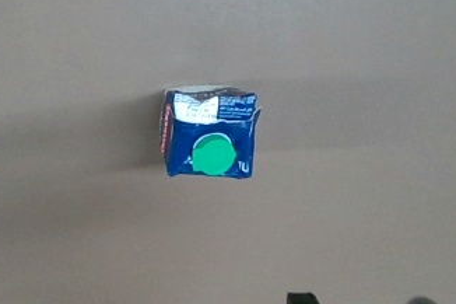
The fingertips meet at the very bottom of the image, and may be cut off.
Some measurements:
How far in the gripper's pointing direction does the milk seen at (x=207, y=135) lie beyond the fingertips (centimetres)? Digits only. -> 25.6
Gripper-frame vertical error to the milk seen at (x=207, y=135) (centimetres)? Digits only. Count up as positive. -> +0.8
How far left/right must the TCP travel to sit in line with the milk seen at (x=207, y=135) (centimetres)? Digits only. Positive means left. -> -4.8
